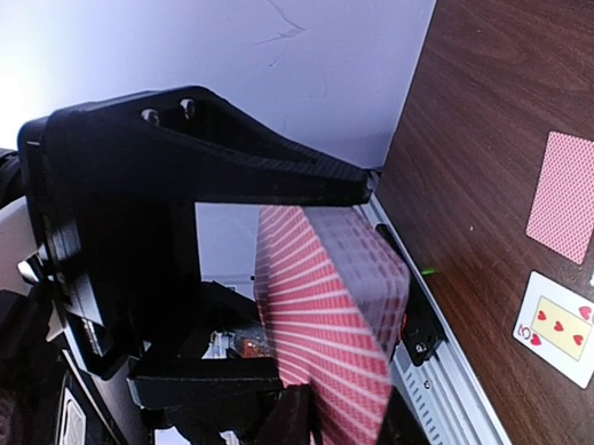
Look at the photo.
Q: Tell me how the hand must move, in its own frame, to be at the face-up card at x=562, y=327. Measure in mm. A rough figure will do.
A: 173 millimetres to the right / 107 millimetres down / 129 millimetres forward.
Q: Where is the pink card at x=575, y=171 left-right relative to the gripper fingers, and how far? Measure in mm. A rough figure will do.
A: 177 millimetres to the right.
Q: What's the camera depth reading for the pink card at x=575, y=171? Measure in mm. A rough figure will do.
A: Around 252 millimetres.
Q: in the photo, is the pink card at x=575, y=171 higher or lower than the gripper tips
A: Higher.
